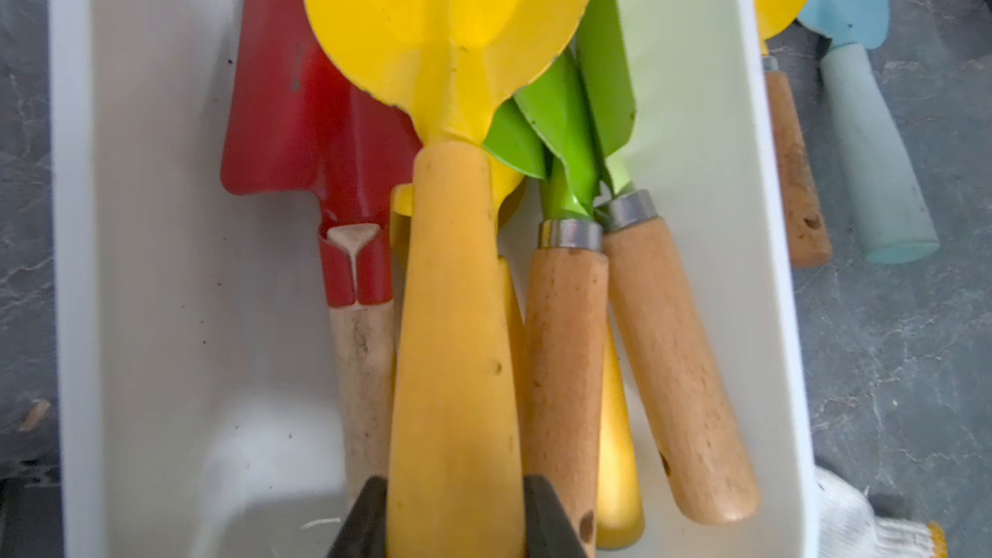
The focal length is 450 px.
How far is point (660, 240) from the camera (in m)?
0.130
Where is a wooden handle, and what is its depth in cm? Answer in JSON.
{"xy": [668, 349], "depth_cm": 12.6}
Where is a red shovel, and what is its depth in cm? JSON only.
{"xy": [313, 135], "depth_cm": 12.1}
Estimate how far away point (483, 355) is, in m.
0.081
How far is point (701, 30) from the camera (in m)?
0.138
